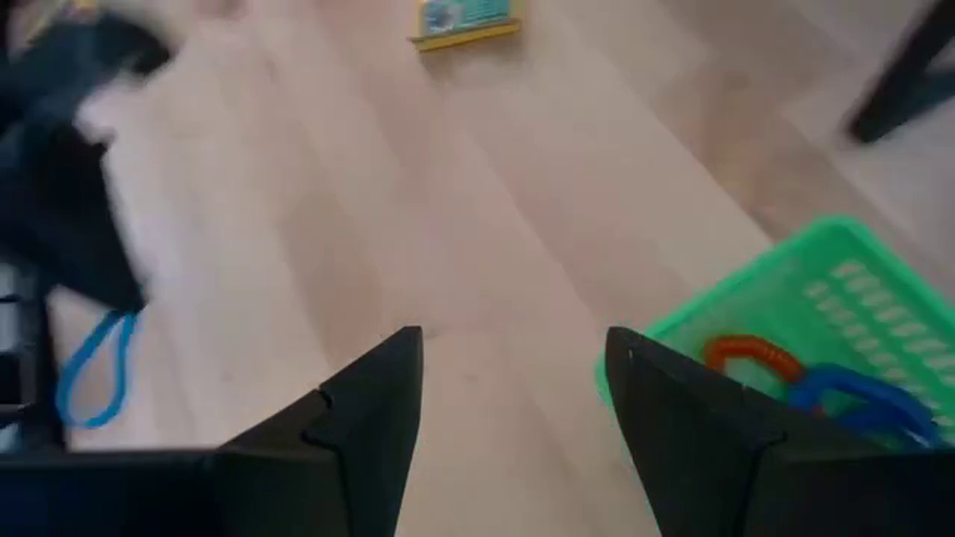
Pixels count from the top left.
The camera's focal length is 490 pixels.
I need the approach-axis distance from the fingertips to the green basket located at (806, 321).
10.0cm
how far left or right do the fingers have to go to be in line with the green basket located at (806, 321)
13.9cm to the right
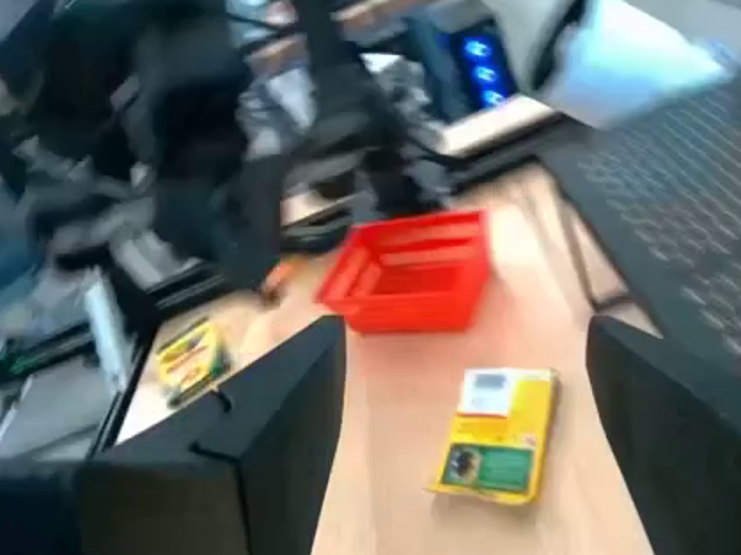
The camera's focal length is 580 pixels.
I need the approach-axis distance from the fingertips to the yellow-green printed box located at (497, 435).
23.1cm
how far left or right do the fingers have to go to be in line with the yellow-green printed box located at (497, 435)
4.2cm to the right
